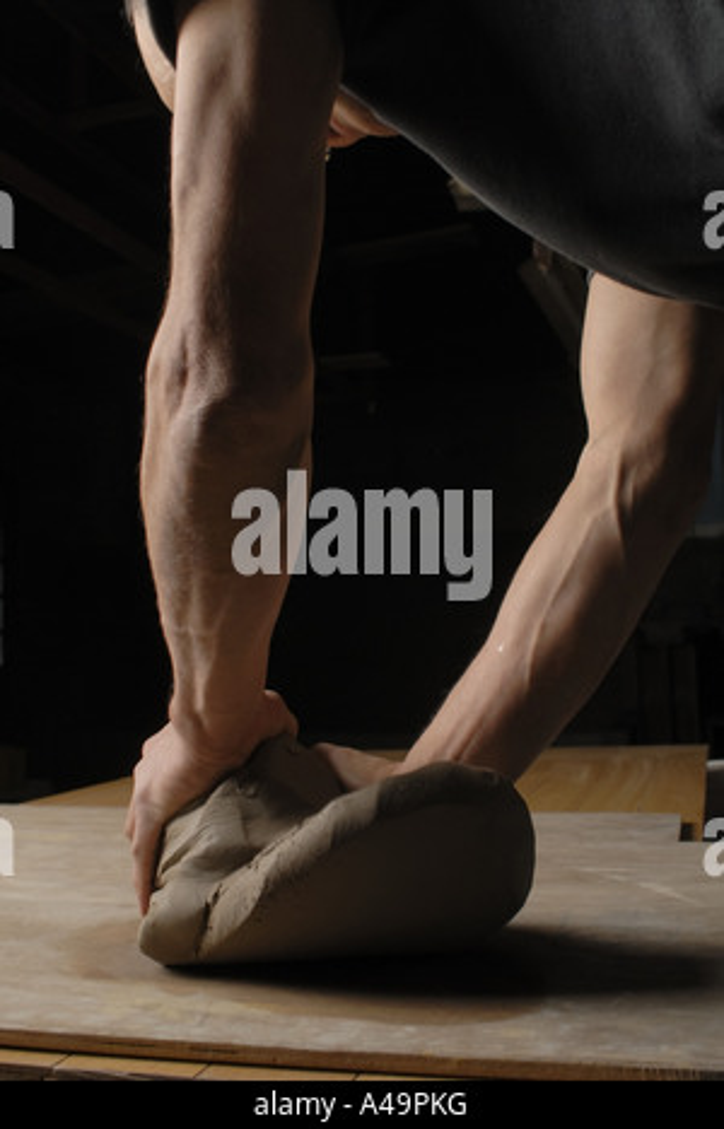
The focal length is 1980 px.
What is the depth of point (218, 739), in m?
1.43
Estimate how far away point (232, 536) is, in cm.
133.7
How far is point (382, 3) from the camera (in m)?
1.36
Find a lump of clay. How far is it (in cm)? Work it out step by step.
Position in the image: (339, 864)
Endpoints: (160, 884), (532, 845)
Size in the image = √((532 - 160)² + (884 - 845)²) = 374 px
Real size ≈ 25.0 cm
Depth = focal length · real size / size in the image = 1980 · 25.0 / 374 = 132.4 cm
